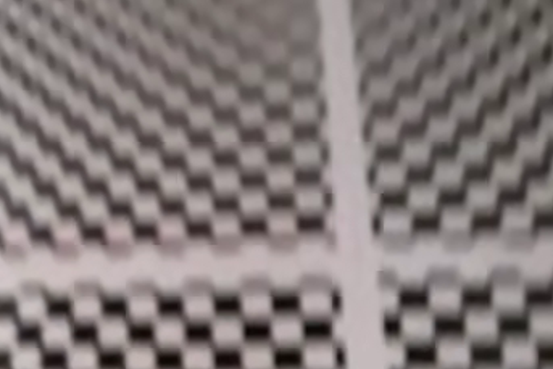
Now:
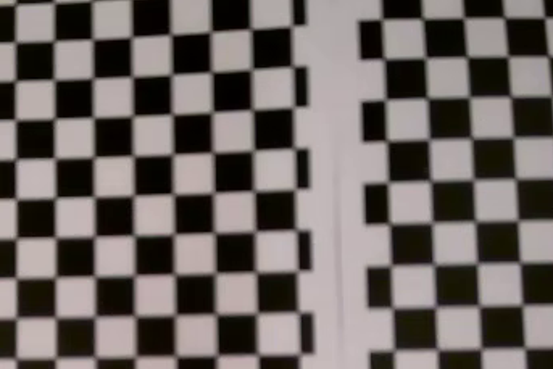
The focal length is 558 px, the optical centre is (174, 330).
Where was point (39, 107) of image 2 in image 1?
[143, 366]
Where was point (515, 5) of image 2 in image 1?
[498, 301]
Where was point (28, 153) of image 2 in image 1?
out of view
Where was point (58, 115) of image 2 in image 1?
out of view
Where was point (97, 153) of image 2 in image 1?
out of view
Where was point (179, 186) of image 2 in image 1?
out of view
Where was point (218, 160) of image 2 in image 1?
out of view
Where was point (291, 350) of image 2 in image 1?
out of view
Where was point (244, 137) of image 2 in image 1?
out of view
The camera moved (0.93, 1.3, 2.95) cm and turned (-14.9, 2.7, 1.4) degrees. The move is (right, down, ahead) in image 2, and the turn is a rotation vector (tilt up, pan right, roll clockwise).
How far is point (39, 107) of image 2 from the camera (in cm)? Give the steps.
Match in image 1: (143, 366)
Lens distortion: small
With the camera's turn undone = (143, 366) rotated by (14.9, -2.7, -1.4) degrees = (115, 220)
Parallax in y = 220 - 107 = 113 px
Pixels from centre = 220 - 330 = -110 px
Depth = (focal length × move down - pixels from centre × move ahead) / parallax = (558 × 1.3 - (-110) × 2.95) / 113 = (725.4 - (-324.5)) / 113 = 1049.9 / 113 = 9.3 cm
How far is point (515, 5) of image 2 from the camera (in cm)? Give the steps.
Match in image 1: (498, 301)
Lens distortion: small
With the camera's turn undone = (498, 301) rotated by (14.9, -2.7, -1.4) degrees = (476, 145)
Parallax in y = 145 - 5 = 140 px
Pixels from centre = 145 - 330 = -185 px
Depth = (focal length × move down - pixels from centre × move ahead) / parallax = (558 × 1.3 - (-185) × 2.95) / 140 = (725.4 - (-545.75)) / 140 = 1271.15 / 140 = 9.1 cm
